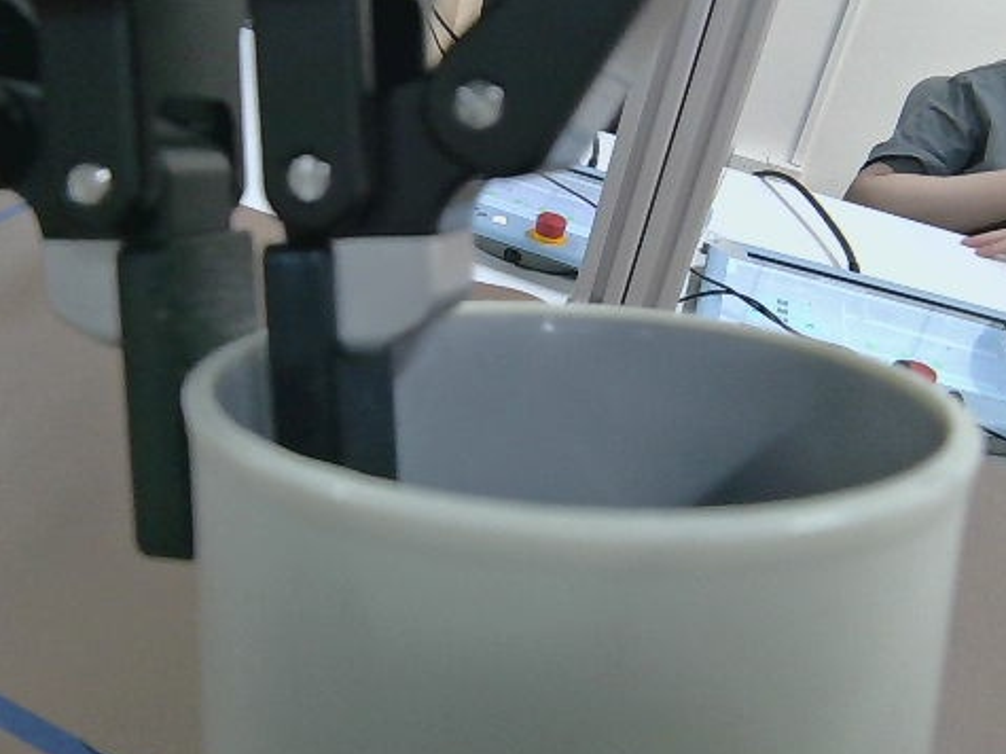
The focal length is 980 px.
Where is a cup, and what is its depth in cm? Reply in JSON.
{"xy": [647, 575], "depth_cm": 8.1}
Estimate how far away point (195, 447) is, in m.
0.10
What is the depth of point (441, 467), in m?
0.16
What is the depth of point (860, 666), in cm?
9.0
